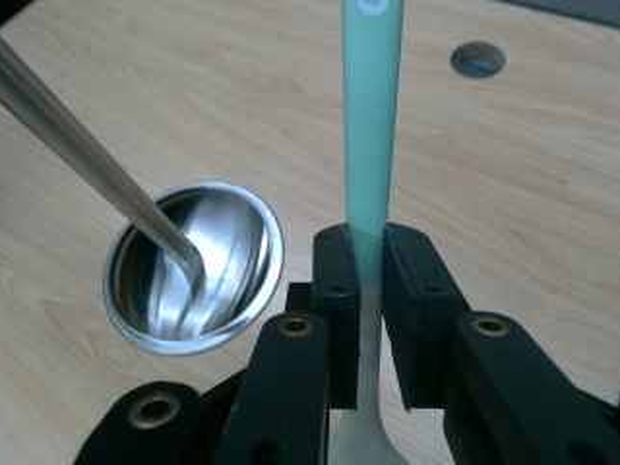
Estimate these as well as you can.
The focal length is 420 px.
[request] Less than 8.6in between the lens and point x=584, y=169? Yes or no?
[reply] no
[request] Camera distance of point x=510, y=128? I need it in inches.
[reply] ~14in
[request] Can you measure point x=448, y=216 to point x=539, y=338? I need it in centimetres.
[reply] ~11cm
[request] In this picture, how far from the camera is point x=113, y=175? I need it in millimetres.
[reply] ~236mm
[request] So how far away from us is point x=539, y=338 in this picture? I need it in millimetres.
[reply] ~266mm
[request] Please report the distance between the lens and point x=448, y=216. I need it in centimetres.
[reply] ~32cm
